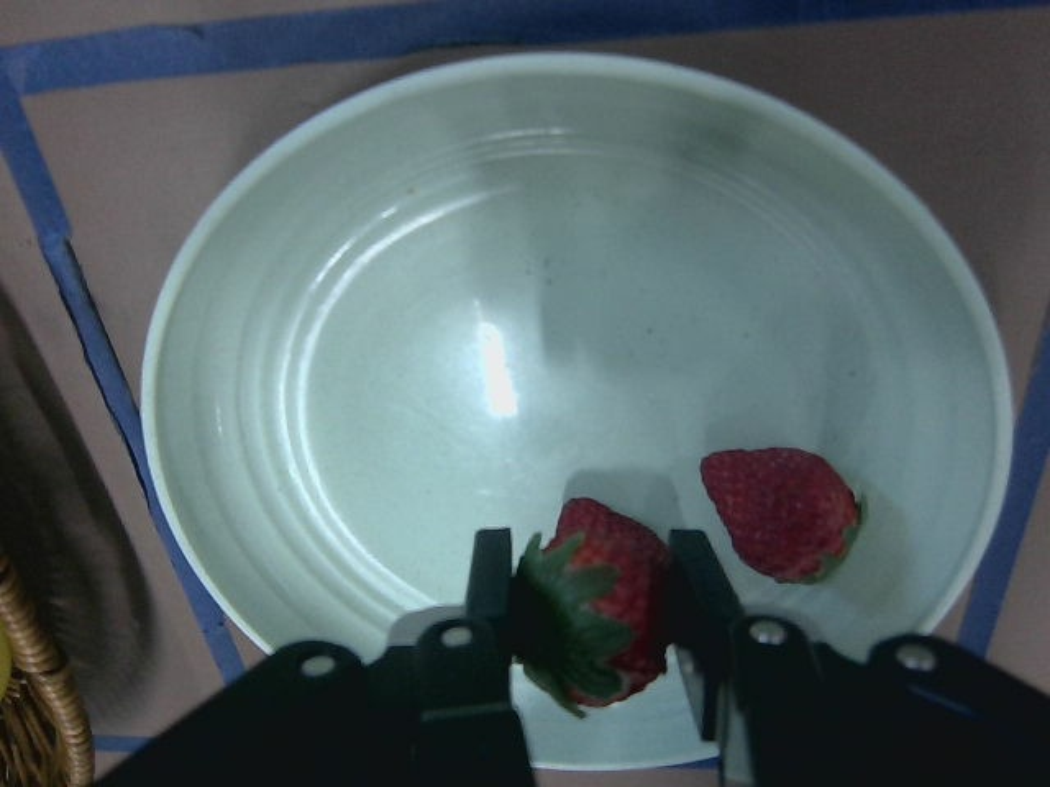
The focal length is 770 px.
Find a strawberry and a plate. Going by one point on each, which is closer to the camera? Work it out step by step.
Strawberry: pixel (604, 610), depth ≈ 12.9 cm
Plate: pixel (327, 410), depth ≈ 19.4 cm
Compare the depths: 12.9 < 19.4
Closer: strawberry
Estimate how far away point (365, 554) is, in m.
0.22
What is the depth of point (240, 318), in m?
0.17
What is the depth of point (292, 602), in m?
0.22
